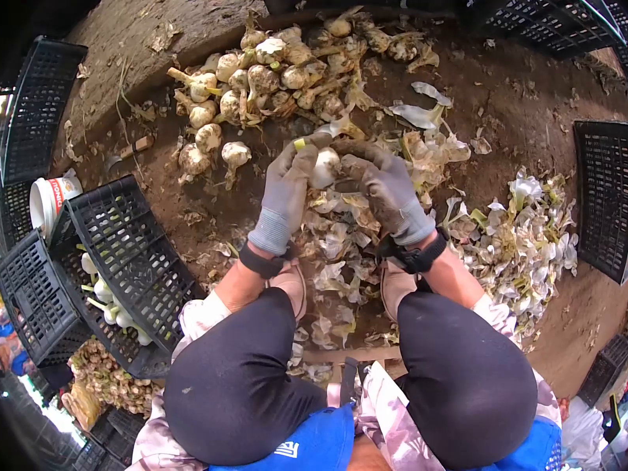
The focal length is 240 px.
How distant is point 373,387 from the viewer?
182mm

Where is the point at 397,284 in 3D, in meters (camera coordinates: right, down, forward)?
(0.157, 0.092, 0.430)

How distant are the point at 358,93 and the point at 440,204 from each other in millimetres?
284

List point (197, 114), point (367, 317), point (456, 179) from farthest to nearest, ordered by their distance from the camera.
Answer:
1. point (367, 317)
2. point (456, 179)
3. point (197, 114)

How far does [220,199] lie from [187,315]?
0.28 m

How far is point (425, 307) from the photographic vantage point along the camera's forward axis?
0.28 metres

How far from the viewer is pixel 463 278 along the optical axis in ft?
0.90

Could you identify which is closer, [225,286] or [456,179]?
[225,286]

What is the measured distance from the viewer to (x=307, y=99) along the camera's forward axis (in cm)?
35.4

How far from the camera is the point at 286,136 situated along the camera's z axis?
418 mm

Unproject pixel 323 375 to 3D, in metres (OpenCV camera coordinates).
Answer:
(0.020, 0.380, 0.576)

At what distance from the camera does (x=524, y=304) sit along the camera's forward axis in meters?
0.41

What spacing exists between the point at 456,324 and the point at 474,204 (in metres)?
0.38

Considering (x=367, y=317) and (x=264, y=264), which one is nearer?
(x=264, y=264)

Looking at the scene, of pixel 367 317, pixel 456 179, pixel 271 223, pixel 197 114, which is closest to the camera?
pixel 271 223

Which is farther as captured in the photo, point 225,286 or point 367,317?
point 367,317

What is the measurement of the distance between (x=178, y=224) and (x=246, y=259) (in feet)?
1.13

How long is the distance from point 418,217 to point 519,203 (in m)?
0.39

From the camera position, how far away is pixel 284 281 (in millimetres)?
490

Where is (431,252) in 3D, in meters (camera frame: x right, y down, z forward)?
(0.145, 0.021, 0.273)

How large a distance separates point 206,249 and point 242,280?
0.32 meters

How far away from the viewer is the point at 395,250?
1.065ft

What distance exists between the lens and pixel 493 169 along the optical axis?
404 mm
